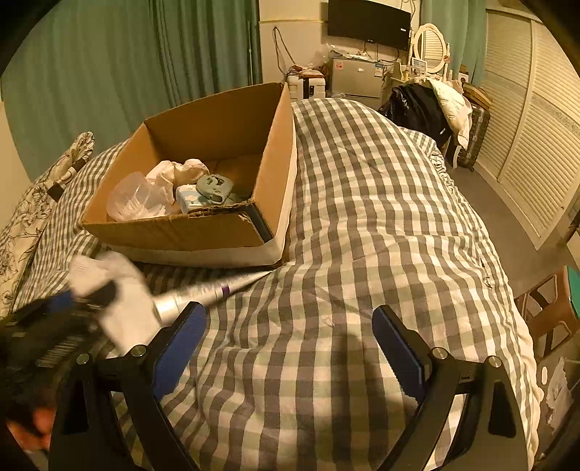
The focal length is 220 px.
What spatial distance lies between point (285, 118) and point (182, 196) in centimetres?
13.6

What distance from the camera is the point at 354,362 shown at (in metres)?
0.111

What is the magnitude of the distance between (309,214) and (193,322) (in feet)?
0.553

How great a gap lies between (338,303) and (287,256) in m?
0.083

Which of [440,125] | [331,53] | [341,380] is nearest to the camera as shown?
[341,380]

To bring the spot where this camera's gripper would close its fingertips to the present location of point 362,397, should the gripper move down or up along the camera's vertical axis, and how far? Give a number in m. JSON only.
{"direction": "down", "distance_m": 0.044}

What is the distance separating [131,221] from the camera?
0.146 metres

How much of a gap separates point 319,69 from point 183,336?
1859 millimetres

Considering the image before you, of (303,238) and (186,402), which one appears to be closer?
(186,402)

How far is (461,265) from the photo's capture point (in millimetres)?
148

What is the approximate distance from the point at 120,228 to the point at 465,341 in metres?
0.274

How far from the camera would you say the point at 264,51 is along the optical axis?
1.378 metres

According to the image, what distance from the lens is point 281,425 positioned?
3.55 inches

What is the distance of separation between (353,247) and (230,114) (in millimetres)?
222

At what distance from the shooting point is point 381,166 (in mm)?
230

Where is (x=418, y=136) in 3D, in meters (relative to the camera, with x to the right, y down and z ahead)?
(0.285, -0.236, 0.392)

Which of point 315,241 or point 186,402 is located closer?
point 186,402

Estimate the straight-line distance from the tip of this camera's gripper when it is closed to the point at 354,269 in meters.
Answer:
0.058

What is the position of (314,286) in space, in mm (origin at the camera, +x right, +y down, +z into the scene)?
(18, 31, 159)

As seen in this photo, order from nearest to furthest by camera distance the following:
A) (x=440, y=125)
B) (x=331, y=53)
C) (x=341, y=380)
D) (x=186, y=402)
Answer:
(x=341, y=380)
(x=186, y=402)
(x=440, y=125)
(x=331, y=53)

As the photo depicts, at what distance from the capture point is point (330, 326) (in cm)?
13.7

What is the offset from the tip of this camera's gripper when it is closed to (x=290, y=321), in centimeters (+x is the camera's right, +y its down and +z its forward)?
(0.0, 1.7, 1.9)

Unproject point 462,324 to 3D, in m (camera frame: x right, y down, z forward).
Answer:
(0.111, 0.052, 0.105)

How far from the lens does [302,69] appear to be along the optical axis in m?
1.330

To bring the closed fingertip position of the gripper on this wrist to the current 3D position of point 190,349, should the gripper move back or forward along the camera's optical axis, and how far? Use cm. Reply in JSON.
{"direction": "back", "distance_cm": 4.3}

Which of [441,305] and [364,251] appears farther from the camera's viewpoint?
[364,251]

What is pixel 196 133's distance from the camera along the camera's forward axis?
271mm
